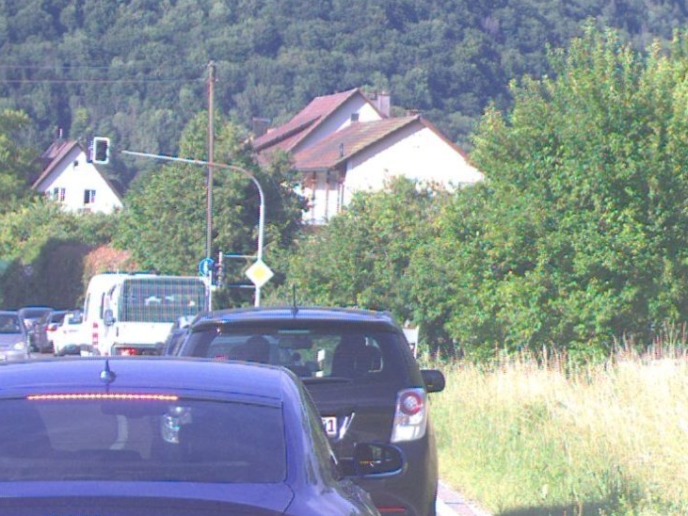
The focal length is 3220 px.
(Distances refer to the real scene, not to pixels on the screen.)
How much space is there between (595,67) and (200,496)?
5005 cm

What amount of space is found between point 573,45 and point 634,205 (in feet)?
10.6

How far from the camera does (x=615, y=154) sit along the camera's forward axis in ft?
188

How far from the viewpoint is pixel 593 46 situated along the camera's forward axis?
58.9 meters

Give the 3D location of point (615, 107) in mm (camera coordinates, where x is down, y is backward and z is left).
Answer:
(-2689, -58086, -4883)

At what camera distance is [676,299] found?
57253 millimetres

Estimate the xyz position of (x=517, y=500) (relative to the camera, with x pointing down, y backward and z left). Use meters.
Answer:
(1.97, -26.30, -1.41)

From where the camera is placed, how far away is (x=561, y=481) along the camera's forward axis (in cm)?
2696

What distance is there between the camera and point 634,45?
191 feet

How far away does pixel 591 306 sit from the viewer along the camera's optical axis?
184 ft

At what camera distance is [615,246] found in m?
56.8

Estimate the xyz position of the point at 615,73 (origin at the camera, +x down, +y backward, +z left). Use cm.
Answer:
(-328, -5785, -486)

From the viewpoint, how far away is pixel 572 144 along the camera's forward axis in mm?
58382

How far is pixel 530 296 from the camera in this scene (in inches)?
2258
